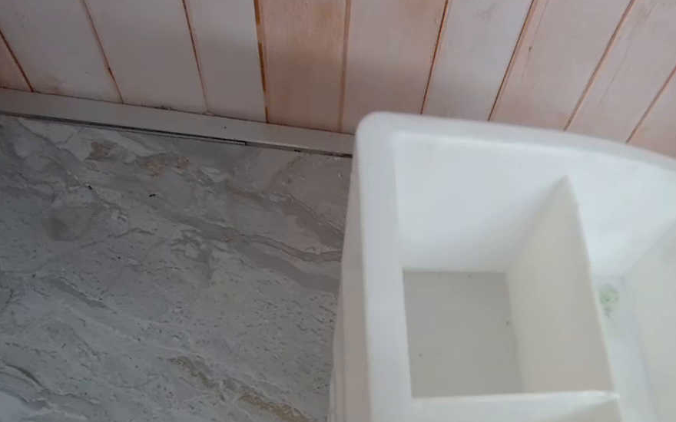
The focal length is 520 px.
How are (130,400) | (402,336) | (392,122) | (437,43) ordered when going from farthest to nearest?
(437,43)
(130,400)
(392,122)
(402,336)

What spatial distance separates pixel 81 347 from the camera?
37.4 cm

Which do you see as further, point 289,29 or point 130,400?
point 289,29

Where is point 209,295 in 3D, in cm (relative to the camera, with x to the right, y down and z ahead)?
(-8.9, 6.0, 39.7)

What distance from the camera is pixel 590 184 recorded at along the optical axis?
0.155m

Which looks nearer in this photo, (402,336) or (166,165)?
(402,336)

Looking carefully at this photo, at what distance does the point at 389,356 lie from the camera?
10.5 centimetres

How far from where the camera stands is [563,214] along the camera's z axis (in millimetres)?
153

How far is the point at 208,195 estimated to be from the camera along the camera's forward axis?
1.459 ft

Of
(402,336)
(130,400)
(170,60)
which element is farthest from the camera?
(170,60)

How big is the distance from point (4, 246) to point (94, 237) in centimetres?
5.4

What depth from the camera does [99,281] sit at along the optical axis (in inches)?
15.76

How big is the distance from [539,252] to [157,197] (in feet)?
1.122

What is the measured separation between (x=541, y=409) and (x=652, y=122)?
17.36 inches

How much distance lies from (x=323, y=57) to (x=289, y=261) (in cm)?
15.7

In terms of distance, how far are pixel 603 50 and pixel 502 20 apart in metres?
0.091

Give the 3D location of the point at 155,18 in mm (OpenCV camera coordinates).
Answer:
(-125, -126, 448)

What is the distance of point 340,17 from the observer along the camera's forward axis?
429 mm

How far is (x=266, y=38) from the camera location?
44.9 centimetres

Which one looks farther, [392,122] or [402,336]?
[392,122]

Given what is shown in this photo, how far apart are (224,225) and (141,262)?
0.204 ft

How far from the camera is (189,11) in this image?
44.2cm

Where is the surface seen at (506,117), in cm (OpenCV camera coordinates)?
(15.6, -8.0, 47.8)
